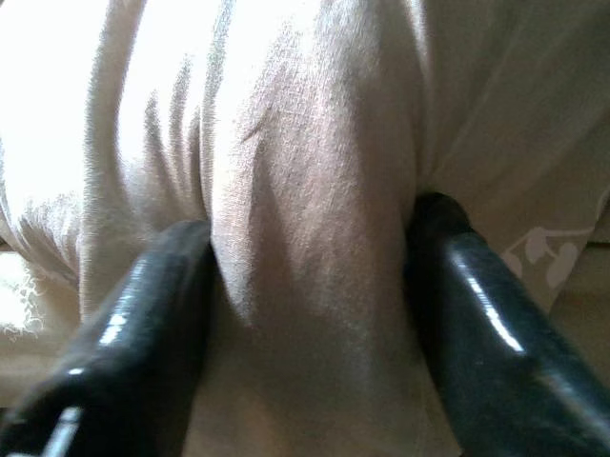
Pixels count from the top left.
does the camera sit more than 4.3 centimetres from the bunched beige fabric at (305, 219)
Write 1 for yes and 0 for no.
1
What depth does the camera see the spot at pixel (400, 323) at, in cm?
7.6
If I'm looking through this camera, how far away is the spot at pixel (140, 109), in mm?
95
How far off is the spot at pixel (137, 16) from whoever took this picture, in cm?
9.8
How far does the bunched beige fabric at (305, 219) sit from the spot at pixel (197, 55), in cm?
4.7
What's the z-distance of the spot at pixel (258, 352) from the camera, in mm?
79
